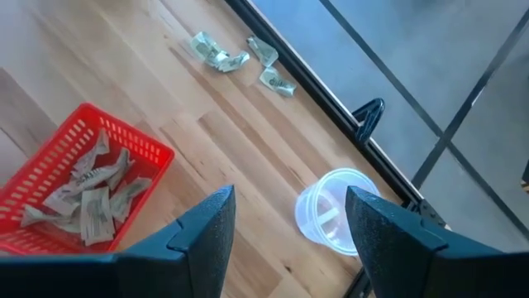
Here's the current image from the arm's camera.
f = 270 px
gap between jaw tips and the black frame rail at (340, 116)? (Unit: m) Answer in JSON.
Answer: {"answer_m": 0.381}
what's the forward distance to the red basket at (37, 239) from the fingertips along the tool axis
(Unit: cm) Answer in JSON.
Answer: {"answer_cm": 12.8}
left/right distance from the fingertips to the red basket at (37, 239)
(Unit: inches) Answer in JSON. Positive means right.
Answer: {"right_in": -9.9}
